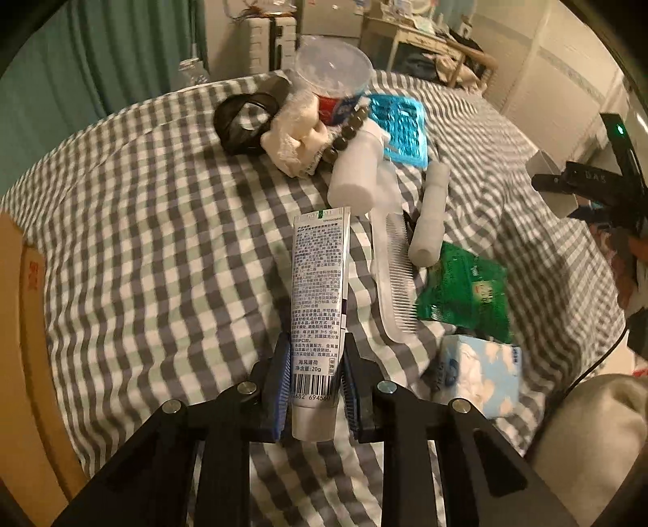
Q1. Does the white toothpaste tube fit in 5 cm of space side to side? Write 1 for yes and 0 for no.
A1. 1

Q2. Estimate depth: the checked cloth. Give it in cm. Roughly is fine.
A2. Roughly 15 cm

